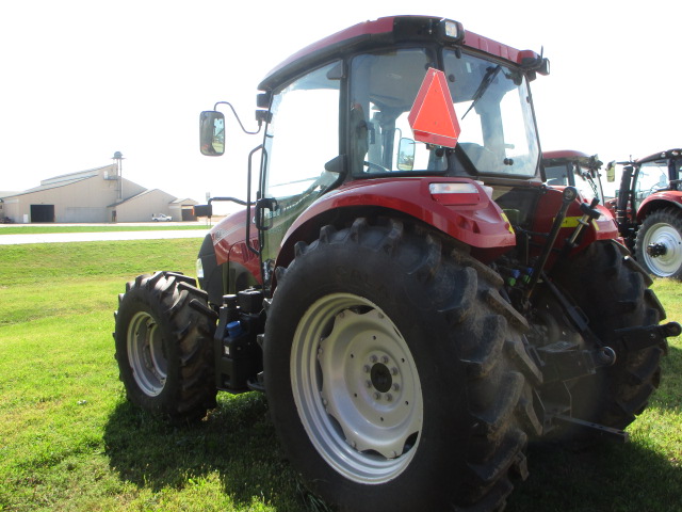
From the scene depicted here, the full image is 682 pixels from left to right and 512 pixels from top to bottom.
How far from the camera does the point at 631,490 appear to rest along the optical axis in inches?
112

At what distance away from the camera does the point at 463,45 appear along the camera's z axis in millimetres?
3086

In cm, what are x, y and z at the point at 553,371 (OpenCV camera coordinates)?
(105, 57, 268)

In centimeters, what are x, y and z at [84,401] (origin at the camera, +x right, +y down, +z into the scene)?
(-217, 123, 461)

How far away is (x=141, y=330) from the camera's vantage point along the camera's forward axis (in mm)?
4320

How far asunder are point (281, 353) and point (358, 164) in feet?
3.68

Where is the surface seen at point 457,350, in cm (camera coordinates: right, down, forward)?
(45, 36, 208)

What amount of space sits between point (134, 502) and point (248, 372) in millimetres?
1001

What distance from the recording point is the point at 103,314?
9.59m

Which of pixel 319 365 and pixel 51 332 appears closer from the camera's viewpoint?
pixel 319 365

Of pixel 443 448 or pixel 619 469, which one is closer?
pixel 443 448

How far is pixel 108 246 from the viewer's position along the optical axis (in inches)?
813

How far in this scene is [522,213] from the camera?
129 inches

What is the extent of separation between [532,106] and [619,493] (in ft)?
7.99

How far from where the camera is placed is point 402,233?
7.81ft

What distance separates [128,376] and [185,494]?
1.62m

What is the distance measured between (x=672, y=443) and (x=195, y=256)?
1777 centimetres

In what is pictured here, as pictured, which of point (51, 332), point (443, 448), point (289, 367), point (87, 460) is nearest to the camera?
point (443, 448)

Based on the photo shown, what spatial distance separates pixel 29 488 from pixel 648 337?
11.8 ft

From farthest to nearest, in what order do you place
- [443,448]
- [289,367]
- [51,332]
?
[51,332], [289,367], [443,448]

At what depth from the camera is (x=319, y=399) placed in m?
2.89

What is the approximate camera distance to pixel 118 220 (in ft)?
201
